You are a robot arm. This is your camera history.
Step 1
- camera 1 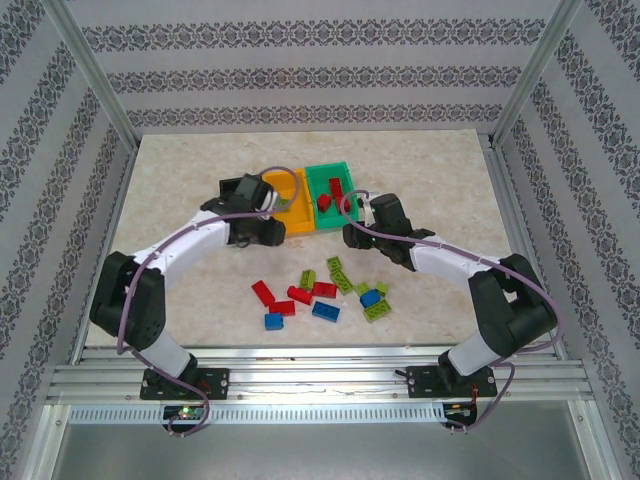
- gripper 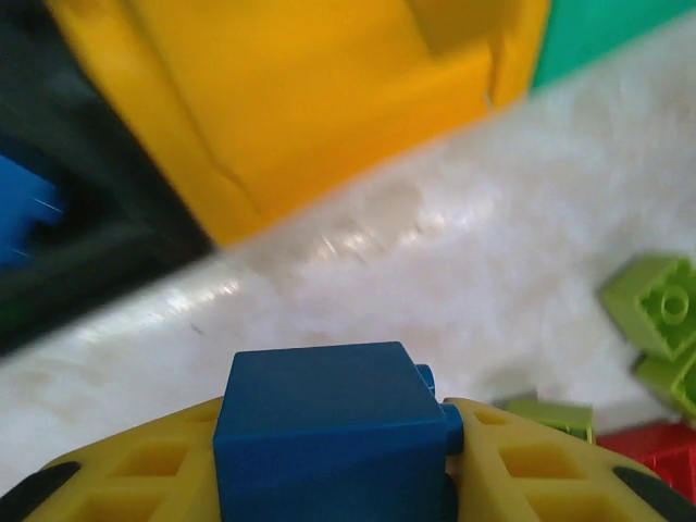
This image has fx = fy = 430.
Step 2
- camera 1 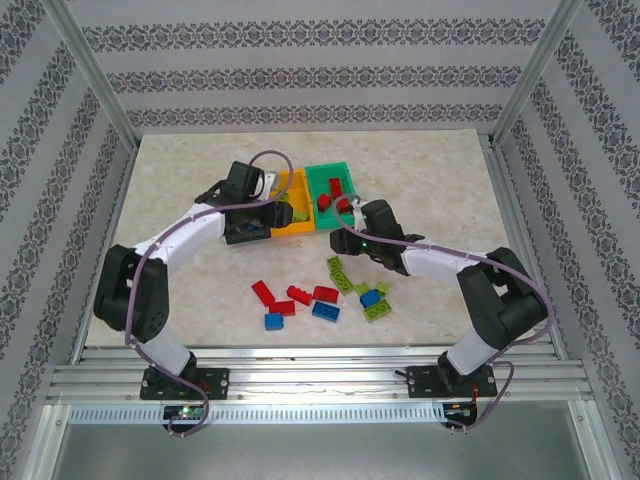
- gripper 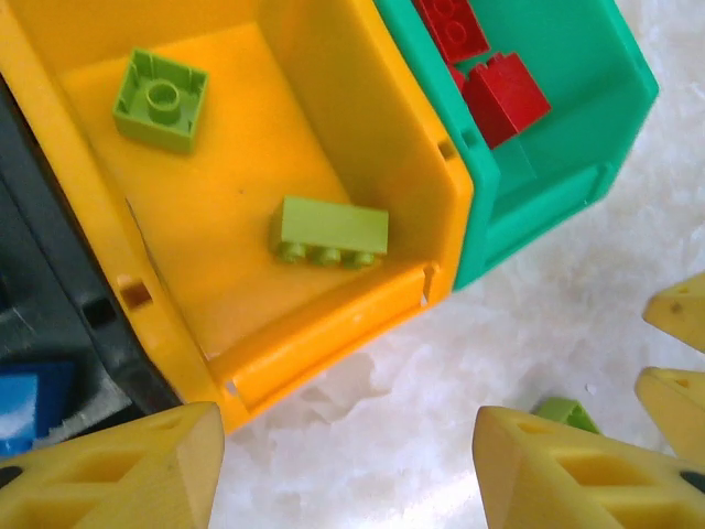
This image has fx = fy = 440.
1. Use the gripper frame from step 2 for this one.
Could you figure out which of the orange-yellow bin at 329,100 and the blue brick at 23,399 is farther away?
I think the orange-yellow bin.
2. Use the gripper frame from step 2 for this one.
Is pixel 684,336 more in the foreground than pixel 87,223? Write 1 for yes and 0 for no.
0
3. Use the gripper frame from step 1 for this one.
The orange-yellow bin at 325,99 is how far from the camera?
That's 0.168 m.
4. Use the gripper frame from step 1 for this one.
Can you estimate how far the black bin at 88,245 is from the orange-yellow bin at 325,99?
Just about 0.101 m.
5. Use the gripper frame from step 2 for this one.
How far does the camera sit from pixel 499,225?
Roughly 0.199 m.
